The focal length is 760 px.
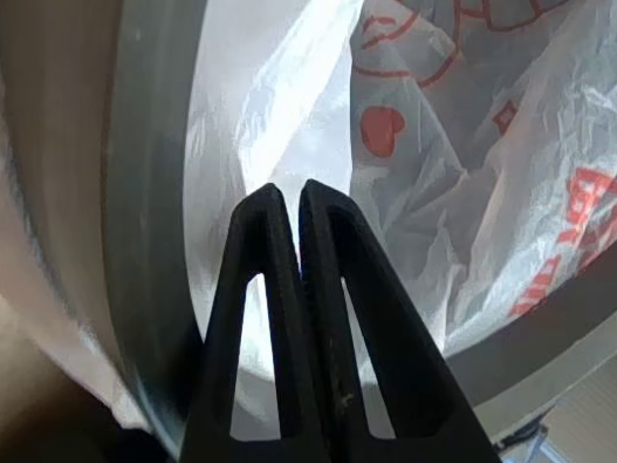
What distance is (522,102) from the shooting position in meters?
0.209

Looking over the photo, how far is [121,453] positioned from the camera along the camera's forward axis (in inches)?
20.13

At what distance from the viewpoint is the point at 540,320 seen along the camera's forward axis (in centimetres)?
21.0

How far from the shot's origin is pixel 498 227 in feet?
0.658

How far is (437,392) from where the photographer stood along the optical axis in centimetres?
9.4

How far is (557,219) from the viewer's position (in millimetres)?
203

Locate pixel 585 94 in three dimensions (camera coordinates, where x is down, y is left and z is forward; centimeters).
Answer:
(-3.5, -7.0, 20.4)

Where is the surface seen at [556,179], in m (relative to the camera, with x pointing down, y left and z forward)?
(-0.013, -0.062, 0.202)

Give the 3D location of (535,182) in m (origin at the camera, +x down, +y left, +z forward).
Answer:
(-0.012, -0.057, 0.201)

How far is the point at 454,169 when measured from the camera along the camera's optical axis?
20.9 cm

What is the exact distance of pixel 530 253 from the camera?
0.203 metres

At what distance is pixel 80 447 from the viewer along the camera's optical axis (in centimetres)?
51.1
